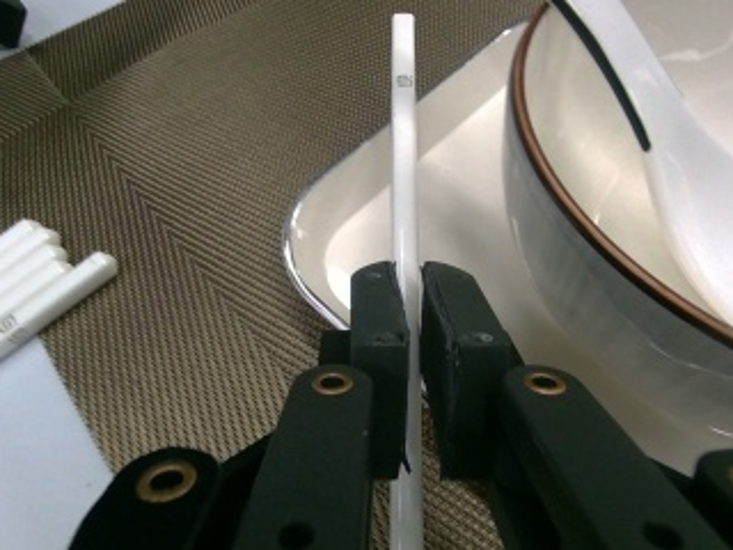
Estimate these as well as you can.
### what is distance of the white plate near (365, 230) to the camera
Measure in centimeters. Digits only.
15.7

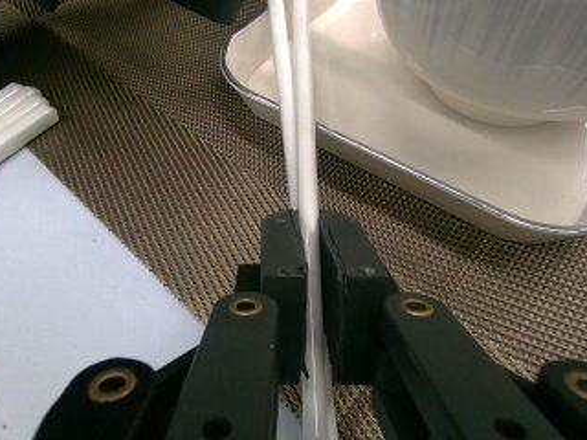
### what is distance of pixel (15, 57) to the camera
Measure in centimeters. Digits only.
19.0

